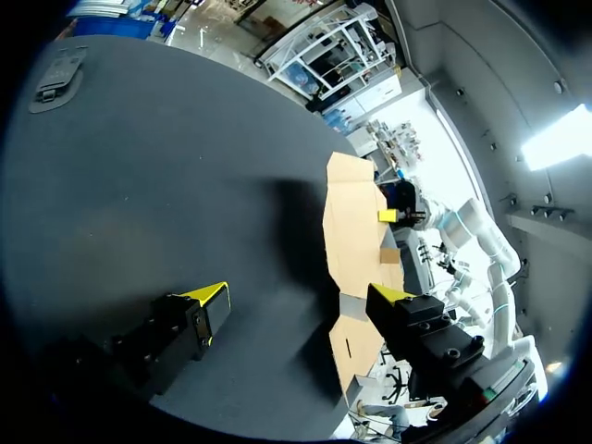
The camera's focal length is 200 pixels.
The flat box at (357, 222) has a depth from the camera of 29.5 cm.
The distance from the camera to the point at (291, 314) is 20.9 cm.
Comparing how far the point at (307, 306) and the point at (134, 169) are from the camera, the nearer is the point at (134, 169).
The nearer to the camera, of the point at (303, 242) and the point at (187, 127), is the point at (187, 127).
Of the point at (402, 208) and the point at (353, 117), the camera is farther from the point at (353, 117).
